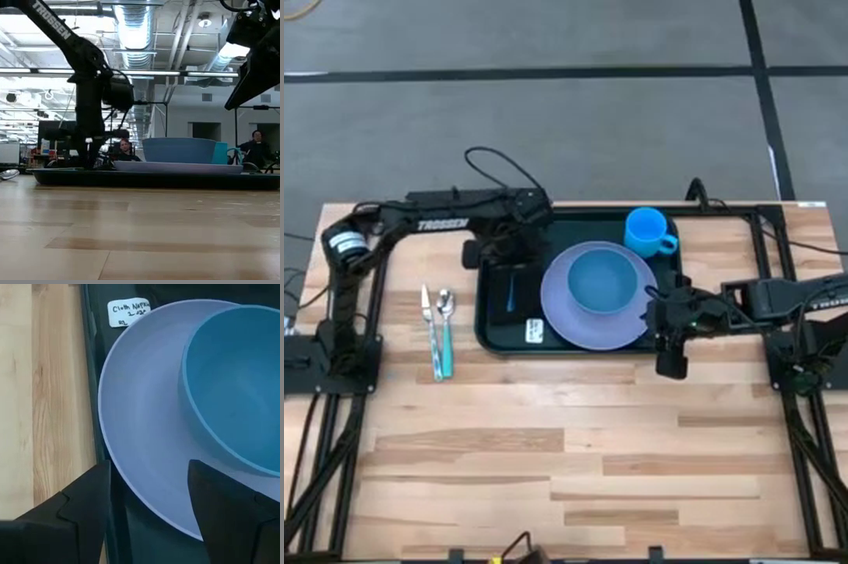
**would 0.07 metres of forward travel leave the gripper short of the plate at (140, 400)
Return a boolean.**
true

